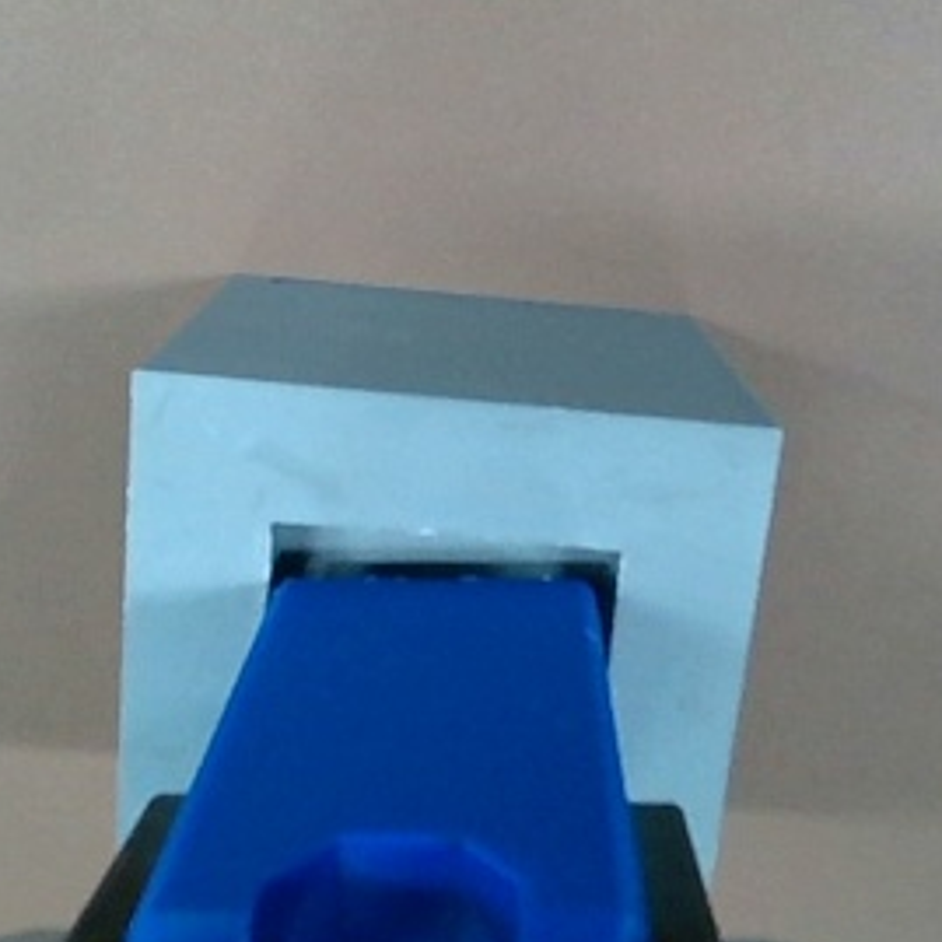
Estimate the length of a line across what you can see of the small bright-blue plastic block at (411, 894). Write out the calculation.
Physical size ≈ 4.5 cm
Opposite edges: (145, 894), (642, 894)
Size in pixels = 642 - 145 = 497 px
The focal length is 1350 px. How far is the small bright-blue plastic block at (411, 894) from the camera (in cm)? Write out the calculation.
Depth = focal length × physical size / size in pixels = 1350 × 4.5 / 497 = 12.2 cm
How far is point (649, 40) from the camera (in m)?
0.252
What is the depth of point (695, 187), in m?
0.259
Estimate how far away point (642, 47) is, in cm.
25.2
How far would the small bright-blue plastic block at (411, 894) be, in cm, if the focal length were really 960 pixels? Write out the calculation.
Depth = focal length × physical size / size in pixels = 960 × 4.5 / 497 = 8.7 cm
